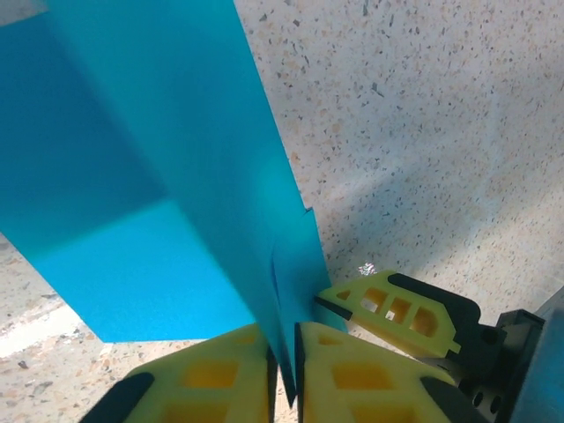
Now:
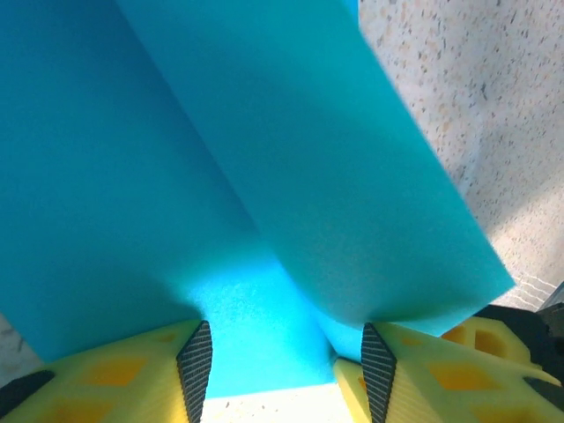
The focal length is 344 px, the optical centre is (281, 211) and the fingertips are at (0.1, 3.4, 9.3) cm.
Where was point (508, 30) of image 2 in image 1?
[390, 32]
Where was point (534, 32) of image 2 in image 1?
[428, 27]
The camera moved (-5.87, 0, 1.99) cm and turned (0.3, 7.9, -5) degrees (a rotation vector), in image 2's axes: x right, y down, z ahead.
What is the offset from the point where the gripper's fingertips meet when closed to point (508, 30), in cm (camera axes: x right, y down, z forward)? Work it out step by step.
Same point in image 1: (390, 32)
Lens distortion: small
Corrected for the turn = (390, 32) rotated by (-0.3, -7.9, 5) degrees = (354, 48)
Disparity in x = 354 − 508 = -154 px
Pixels from centre = 354 − 281 = 73 px
Depth = (focal length × move right − pixels from centre × move ahead) ÷ disparity = (344 × (-5.87) − 73 × 1.99) ÷ (-154) = (-2019.28 − 145.27) ÷ (-154) = -2164.55 ÷ (-154) = 14.1 cm
Right of the camera ≈ 9.5 cm
Down from the camera ≈ -7.5 cm
Offset = (right, down, depth) − fingertips = (9.5, -7.5, 14.1) − (0.1, 3.4, 9.3) = (9.4, -10.9, 4.8) cm
Between the fingers? no
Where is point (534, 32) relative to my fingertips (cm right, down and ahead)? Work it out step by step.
Same point in image 1: (428, 27)
Lens distortion: small
Corrected for the turn = (428, 27) rotated by (-0.3, -7.9, 5) degrees = (389, 49)
Disparity in x = 389 − 534 = -145 px
Pixels from centre = 389 − 281 = 108 px
Depth = (focal length × move right − pixels from centre × move ahead) ÷ disparity = (344 × (-5.87) − 108 × 1.99) ÷ (-145) = (-2019.28 − 214.92) ÷ (-145) = -2234.2 ÷ (-145) = 15.4 cm
Right of the camera = (x − centre x) × depth ÷ focal length = (534 − 281) × 15.4 ÷ 344 = 11.3 cm
Down from the camera = (y − centre y) × depth ÷ focal length = (32 − 211) × 15.4 ÷ 344 = -8.0 cm
Offset = (right, down, depth) − fingertips = (11.3, -8.0, 15.4) − (0.1, 3.4, 9.3) = (11.2, -11.4, 6.1) cm
Between the fingers? no
